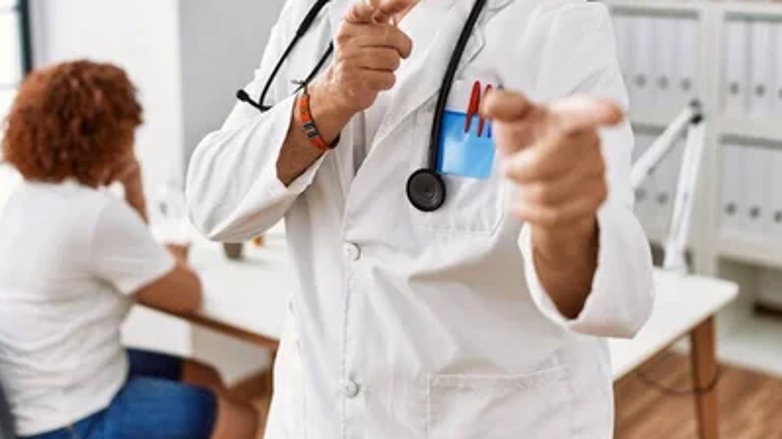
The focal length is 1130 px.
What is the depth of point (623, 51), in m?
4.312
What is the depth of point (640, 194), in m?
4.348
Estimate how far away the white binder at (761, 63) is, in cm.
400.8
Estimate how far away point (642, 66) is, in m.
4.285
